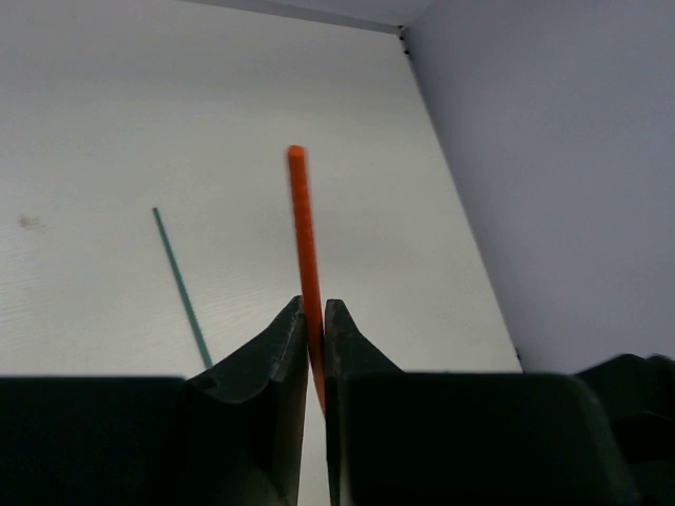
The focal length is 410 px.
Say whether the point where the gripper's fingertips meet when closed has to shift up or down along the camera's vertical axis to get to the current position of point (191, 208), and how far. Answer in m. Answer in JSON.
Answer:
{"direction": "up", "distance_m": 0.072}

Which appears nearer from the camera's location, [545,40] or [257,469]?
[257,469]

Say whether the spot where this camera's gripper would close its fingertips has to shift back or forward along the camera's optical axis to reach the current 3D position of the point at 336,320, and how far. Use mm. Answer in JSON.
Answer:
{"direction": "back", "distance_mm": 36}

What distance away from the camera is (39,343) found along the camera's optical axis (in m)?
0.34

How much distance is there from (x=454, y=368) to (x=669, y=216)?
35.3cm

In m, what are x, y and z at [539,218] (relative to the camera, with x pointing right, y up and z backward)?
(0.339, 0.067, -0.674)

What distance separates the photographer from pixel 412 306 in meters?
0.60

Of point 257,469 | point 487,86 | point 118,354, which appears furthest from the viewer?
point 487,86

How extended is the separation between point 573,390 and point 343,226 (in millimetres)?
530

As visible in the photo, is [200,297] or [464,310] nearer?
[200,297]

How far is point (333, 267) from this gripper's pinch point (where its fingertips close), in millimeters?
385

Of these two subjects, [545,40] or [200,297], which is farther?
[545,40]

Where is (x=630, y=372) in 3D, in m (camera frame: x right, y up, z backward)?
(0.094, -0.036, -0.129)

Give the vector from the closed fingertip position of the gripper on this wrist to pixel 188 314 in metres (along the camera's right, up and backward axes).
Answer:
(-0.142, -0.039, -0.268)

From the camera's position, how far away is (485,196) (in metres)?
0.74

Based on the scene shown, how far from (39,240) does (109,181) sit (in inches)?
3.32

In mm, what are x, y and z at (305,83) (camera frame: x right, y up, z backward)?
(-40, 251, -587)

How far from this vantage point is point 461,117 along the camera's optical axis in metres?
0.74

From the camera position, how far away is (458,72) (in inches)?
28.54

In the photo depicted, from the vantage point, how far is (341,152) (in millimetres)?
592

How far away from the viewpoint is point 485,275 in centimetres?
71.3

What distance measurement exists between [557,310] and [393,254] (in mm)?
312

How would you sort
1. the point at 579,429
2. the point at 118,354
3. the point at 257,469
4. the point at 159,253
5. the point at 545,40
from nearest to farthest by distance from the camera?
1. the point at 579,429
2. the point at 257,469
3. the point at 118,354
4. the point at 159,253
5. the point at 545,40

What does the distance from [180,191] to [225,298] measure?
126 mm

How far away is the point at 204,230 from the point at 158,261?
0.198 ft

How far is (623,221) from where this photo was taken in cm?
58.4

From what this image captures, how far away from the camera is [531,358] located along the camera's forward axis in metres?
0.74
